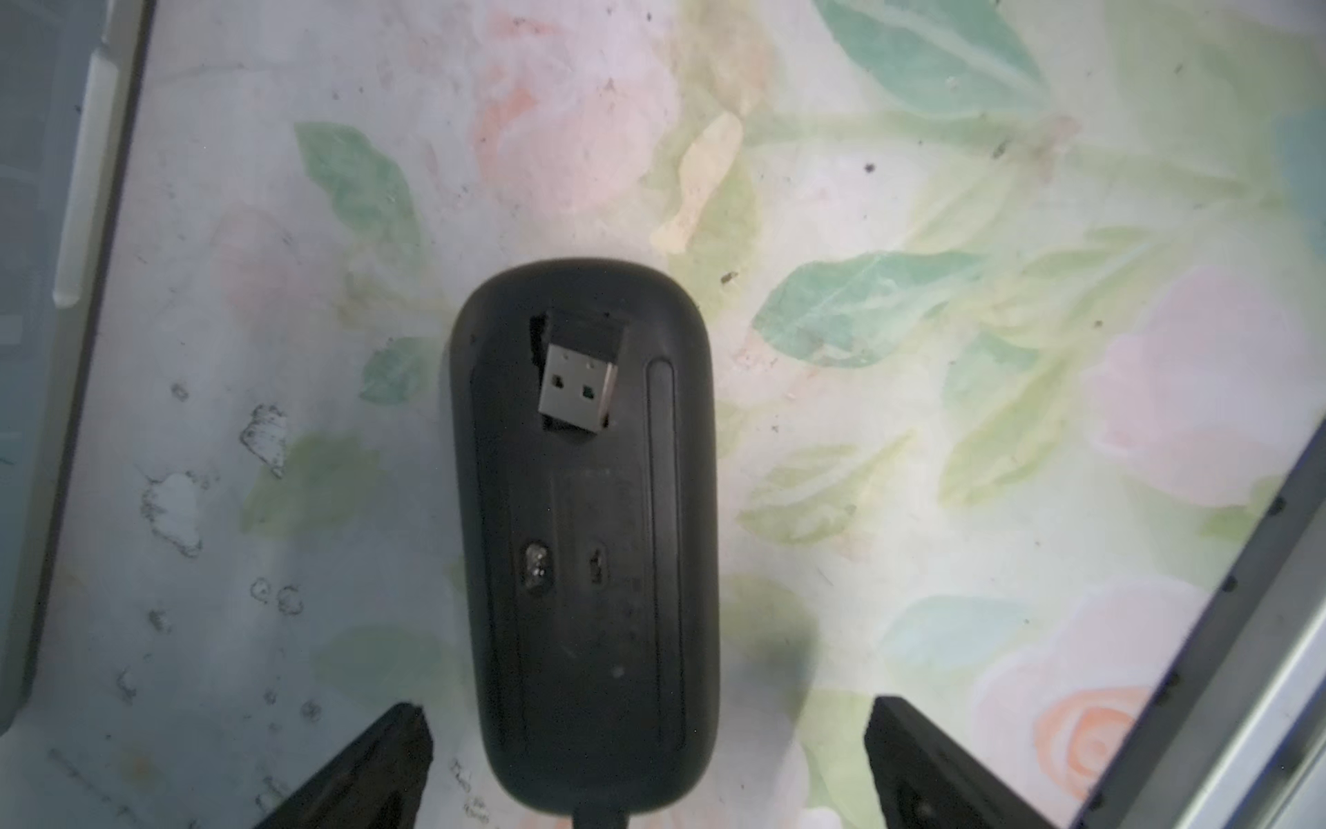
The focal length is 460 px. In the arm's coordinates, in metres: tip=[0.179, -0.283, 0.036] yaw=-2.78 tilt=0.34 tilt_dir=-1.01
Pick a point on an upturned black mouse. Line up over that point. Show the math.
Upturned black mouse: pixel (588, 574)
Spot straight below the gripper: (648, 704)
Offset right in the picture ~ -0.011 m
Offset up in the picture ~ 0.027 m
Picture right, in the arm's axes = (cos(yaw), sin(yaw)) = (cos(-2.78), sin(-2.78)) = (-0.935, -0.354)
Picture up, in the arm's axes = (-sin(yaw), cos(yaw)) = (0.354, -0.935)
Move = offset right * picture right + offset up * picture up = -0.011 * (-0.935, -0.354) + 0.027 * (0.354, -0.935) = (0.020, -0.021) m
Target = tip + move = (0.179, -0.283) + (0.020, -0.021) = (0.199, -0.304) m
Length of the move = sqrt(0.020**2 + (-0.021)**2) = 0.029 m
Lined up to begin with (within 0.02 m)? 0.029 >= 0.02, so no
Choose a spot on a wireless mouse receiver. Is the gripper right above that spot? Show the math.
Wireless mouse receiver: pixel (577, 387)
Spot straight below the gripper: (648, 704)
Offset right in the picture ~ -0.012 m
Offset up in the picture ~ 0.061 m
Picture right, in the arm's axes = (cos(yaw), sin(yaw)) = (cos(-2.78), sin(-2.78)) = (-0.935, -0.354)
Picture up, in the arm's axes = (-sin(yaw), cos(yaw)) = (0.354, -0.935)
Move = offset right * picture right + offset up * picture up = -0.012 * (-0.935, -0.354) + 0.061 * (0.354, -0.935) = (0.033, -0.053) m
Target = tip + move = (0.179, -0.283) + (0.033, -0.053) = (0.212, -0.336) m
Length of the move = sqrt(0.033**2 + (-0.053)**2) = 0.062 m
Lined up (within 0.02 m)? 0.062 >= 0.02, so no
